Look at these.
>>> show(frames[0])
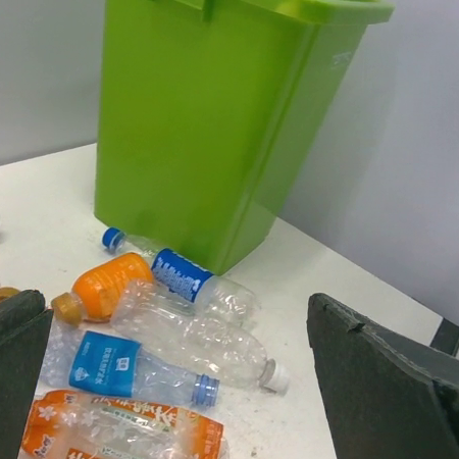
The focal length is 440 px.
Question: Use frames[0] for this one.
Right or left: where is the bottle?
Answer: left

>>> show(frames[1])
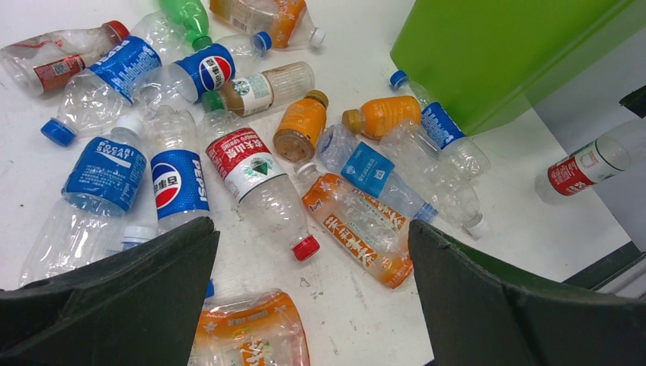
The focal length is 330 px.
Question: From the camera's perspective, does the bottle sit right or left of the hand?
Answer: left

